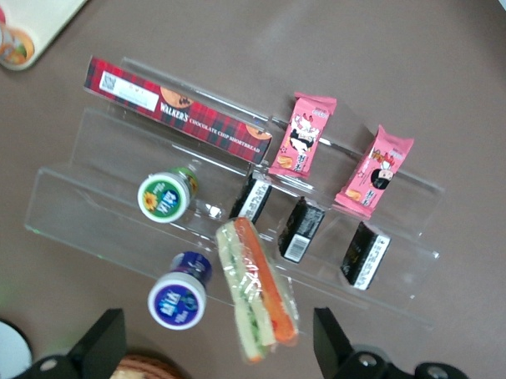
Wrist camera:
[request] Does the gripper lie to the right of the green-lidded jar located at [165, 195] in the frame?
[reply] yes
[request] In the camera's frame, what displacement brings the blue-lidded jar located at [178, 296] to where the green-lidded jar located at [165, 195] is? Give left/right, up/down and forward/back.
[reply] left 2.2 centimeters, up 9.8 centimeters and forward 4.2 centimeters
